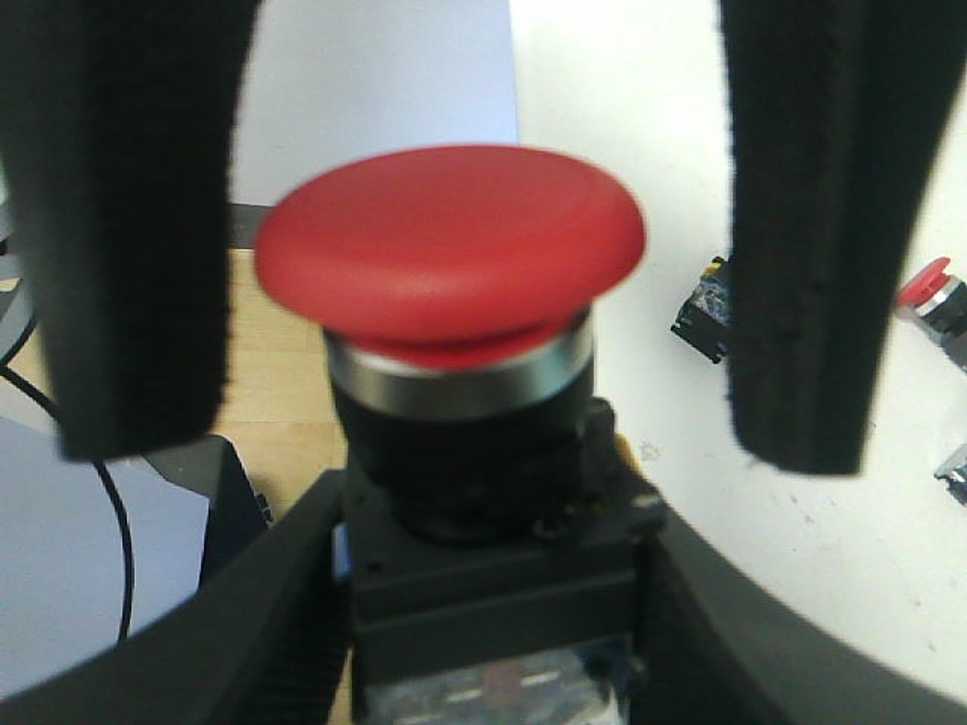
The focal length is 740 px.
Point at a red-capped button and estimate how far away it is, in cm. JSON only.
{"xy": [434, 256], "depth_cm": 6.8}
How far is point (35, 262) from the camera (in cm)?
7.0
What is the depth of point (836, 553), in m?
0.37
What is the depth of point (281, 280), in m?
0.07
